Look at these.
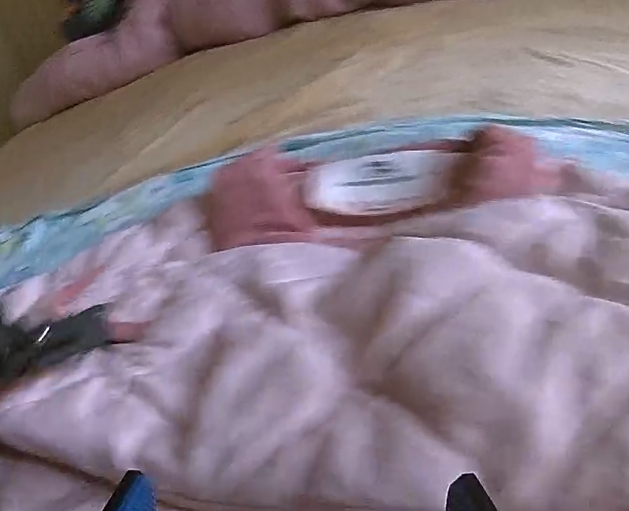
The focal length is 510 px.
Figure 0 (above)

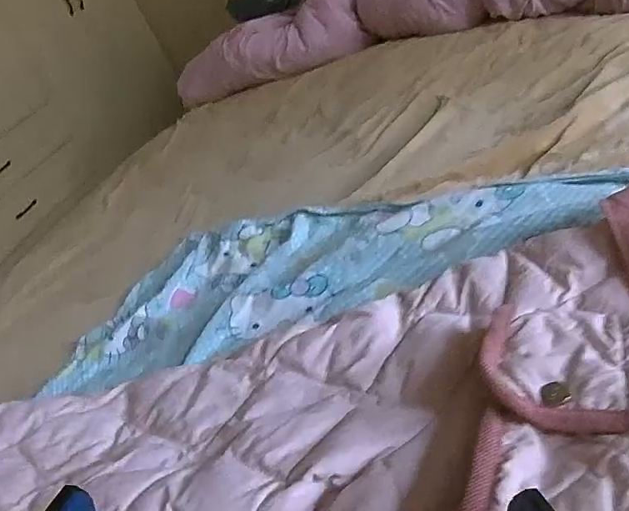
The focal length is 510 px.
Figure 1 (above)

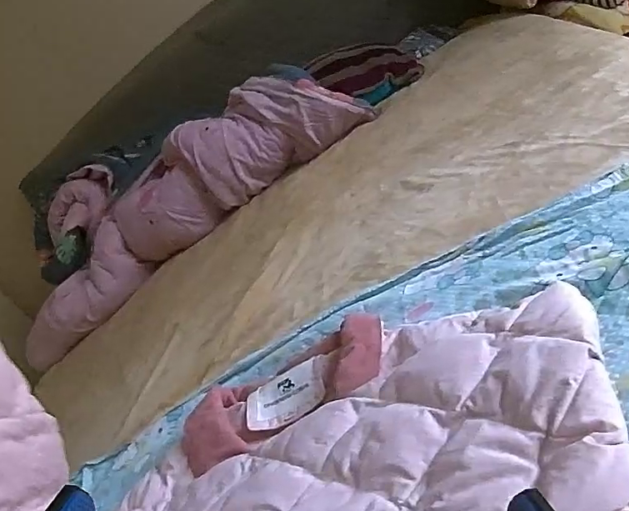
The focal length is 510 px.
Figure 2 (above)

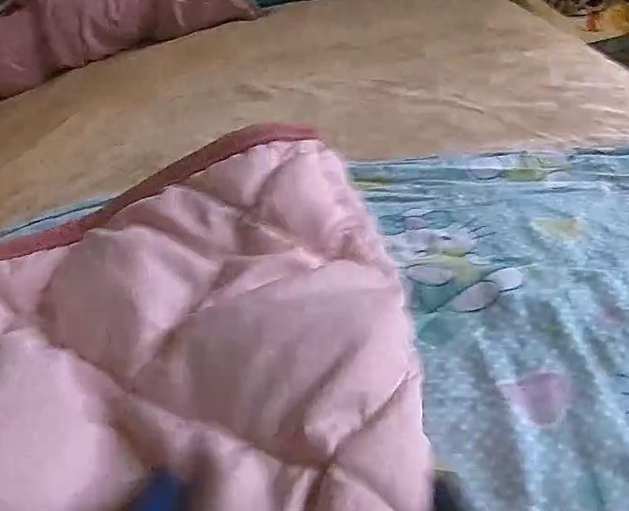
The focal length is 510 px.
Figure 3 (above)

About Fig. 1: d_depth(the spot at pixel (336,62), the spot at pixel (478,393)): 38 in
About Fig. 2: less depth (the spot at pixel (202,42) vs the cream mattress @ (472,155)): the cream mattress @ (472,155)
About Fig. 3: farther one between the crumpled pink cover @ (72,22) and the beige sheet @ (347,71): the crumpled pink cover
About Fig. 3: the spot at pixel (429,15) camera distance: 33 in
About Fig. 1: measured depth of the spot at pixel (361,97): 36 in
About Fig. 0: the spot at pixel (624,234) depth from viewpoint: 8 in
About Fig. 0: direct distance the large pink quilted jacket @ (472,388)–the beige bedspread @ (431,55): 25 in
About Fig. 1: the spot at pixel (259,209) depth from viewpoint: 25 in
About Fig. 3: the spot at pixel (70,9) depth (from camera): 38 in
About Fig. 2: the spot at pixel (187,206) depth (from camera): 55 in
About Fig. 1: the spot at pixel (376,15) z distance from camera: 46 in
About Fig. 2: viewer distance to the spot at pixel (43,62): 80 in
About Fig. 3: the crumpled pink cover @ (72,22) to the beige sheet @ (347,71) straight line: 29 in
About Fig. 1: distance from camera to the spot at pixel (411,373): 11 in
